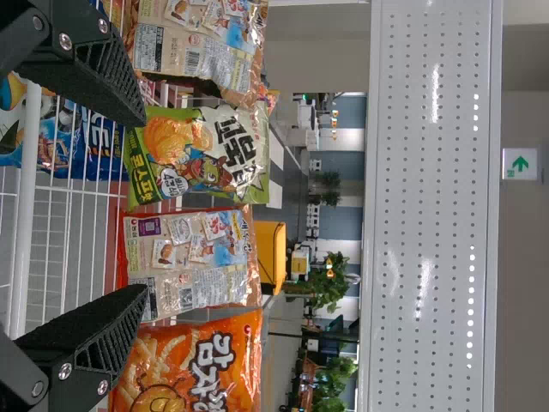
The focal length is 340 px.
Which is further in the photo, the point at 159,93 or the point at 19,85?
the point at 159,93

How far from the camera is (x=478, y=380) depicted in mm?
483

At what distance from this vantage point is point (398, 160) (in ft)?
1.686

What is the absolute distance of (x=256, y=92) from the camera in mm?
535

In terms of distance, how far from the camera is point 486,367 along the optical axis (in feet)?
1.586

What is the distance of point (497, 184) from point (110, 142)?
1.909ft

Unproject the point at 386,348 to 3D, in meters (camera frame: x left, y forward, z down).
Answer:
(-0.163, 0.506, 0.219)

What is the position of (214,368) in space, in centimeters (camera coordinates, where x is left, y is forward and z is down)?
(9.1, 48.2, 23.7)

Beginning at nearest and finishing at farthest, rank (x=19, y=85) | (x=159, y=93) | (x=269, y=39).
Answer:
(x=19, y=85), (x=159, y=93), (x=269, y=39)

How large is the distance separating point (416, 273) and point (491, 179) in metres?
0.178

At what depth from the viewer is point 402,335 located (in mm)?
504

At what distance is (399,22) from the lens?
521 mm

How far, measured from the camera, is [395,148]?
0.515 metres

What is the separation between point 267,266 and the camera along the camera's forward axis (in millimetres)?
3405

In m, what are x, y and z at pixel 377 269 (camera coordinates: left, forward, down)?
(-0.149, 0.512, 0.099)

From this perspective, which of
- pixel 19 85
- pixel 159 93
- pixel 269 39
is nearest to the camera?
pixel 19 85

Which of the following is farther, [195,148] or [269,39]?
[269,39]

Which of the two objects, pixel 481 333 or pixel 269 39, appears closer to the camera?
pixel 481 333

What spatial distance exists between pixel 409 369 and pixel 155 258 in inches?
15.90

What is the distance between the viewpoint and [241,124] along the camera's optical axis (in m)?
0.521

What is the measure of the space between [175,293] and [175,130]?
0.745 ft

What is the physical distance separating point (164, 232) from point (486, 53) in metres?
0.543

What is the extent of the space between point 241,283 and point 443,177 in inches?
13.63
